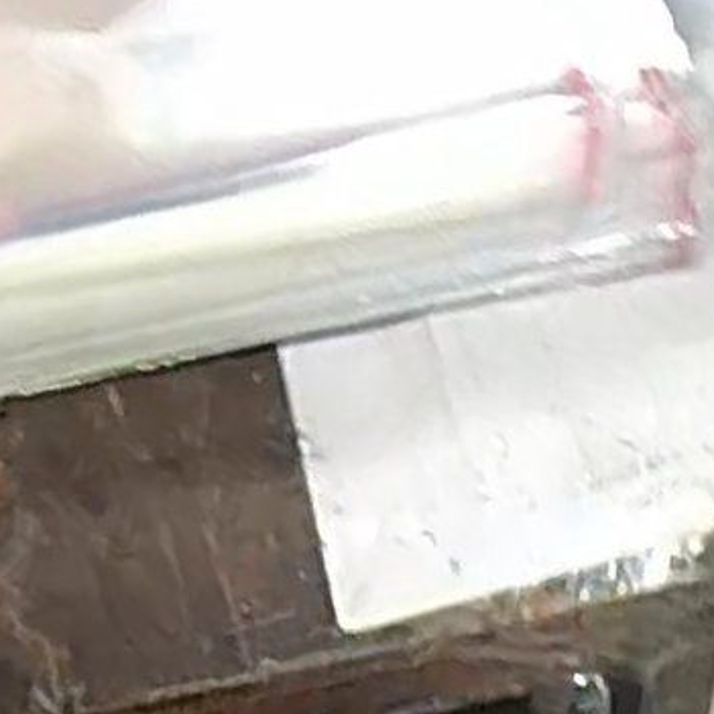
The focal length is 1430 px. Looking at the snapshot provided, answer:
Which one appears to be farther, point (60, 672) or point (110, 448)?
point (110, 448)

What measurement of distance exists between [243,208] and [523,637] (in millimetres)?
232

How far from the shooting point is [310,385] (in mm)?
651

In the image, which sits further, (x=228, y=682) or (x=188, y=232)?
(x=188, y=232)

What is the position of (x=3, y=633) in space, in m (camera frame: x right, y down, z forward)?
(-0.144, 0.113, 0.591)

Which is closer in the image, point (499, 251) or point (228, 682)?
point (228, 682)

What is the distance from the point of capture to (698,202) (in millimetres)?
627

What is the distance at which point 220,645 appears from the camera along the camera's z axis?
1.907 feet

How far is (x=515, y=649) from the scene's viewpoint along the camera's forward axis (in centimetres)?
58.0

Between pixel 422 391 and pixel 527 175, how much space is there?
10.6cm

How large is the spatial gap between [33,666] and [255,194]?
0.23 meters

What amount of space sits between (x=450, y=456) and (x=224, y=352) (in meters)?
0.12

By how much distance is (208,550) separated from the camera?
612 millimetres

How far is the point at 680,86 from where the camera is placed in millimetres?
664

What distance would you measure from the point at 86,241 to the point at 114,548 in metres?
0.14

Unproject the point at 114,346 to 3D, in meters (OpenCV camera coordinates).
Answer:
(-0.108, -0.004, 0.658)

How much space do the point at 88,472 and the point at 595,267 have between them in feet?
0.80

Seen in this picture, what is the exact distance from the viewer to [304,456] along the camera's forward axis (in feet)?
2.08

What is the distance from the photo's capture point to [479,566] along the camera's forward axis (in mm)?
577

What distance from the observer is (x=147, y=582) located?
1.986 feet

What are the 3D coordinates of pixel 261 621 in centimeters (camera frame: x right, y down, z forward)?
(-3.9, 10.9, 58.8)
